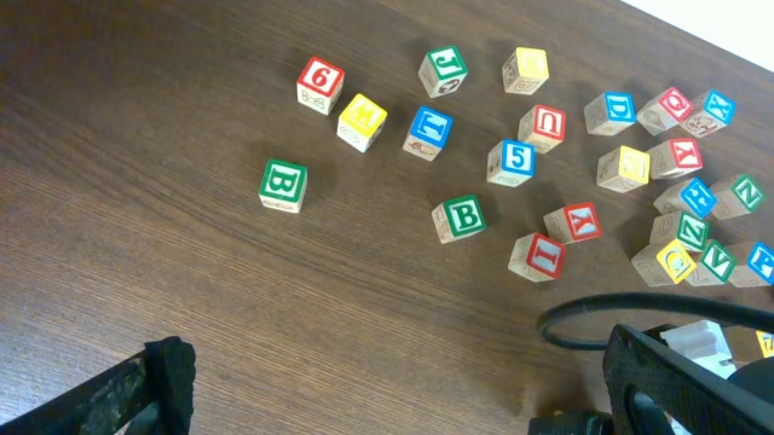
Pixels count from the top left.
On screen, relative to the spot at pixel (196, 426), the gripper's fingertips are higher.
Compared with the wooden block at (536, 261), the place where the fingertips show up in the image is lower.
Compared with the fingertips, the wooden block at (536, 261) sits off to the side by 12.1 cm right.
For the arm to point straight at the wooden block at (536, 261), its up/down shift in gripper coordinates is 10.0 cm down.
